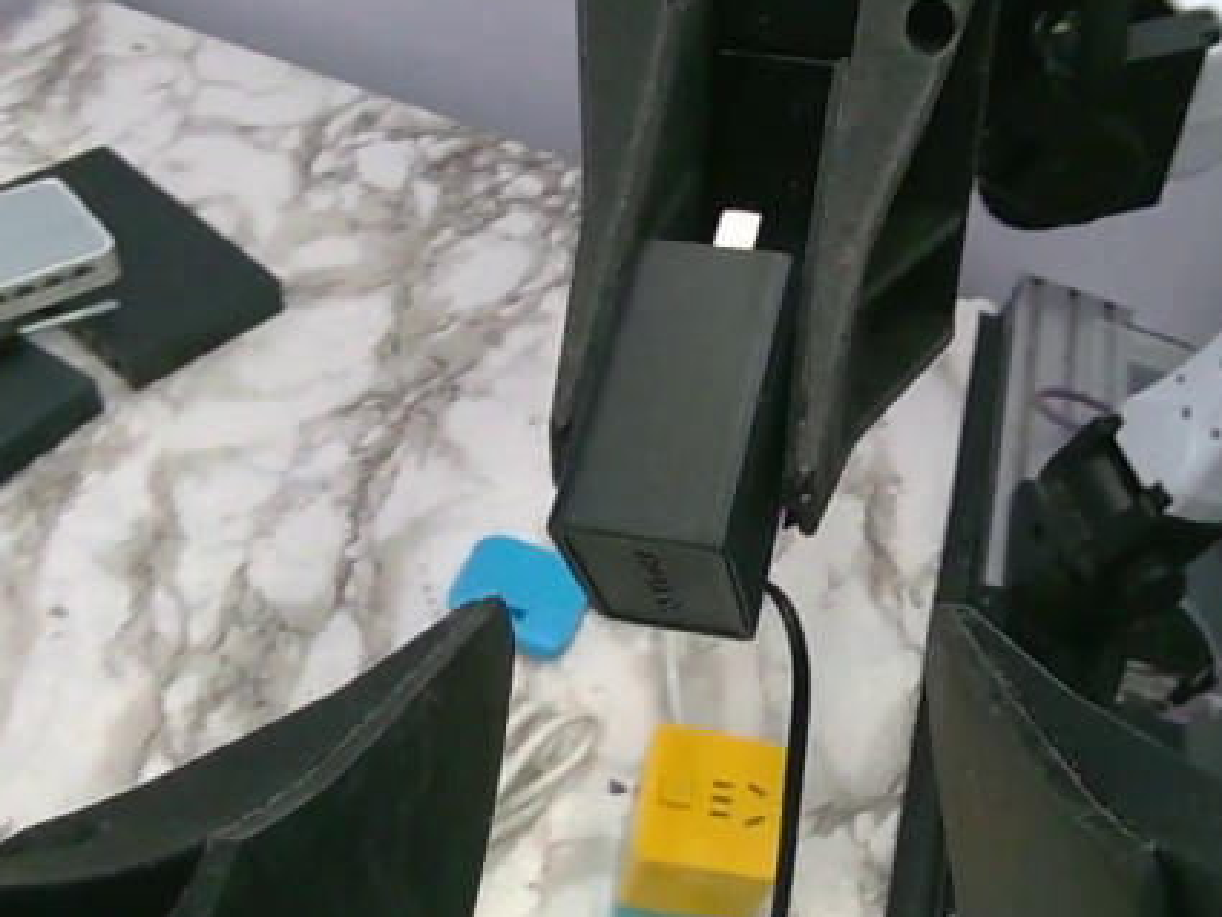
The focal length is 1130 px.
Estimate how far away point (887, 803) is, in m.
0.574
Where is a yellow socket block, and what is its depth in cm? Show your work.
Location: (711, 800)
Endpoints: (635, 814), (777, 836)
Apparent span = √((777 - 635)² + (836 - 814)²) = 144 px
Actual span ≈ 5.7 cm
Depth = focal length · actual span / apparent span = 1130 · 5.7 / 144 = 44.7 cm
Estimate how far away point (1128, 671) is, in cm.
64.1
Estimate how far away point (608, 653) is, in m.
0.587
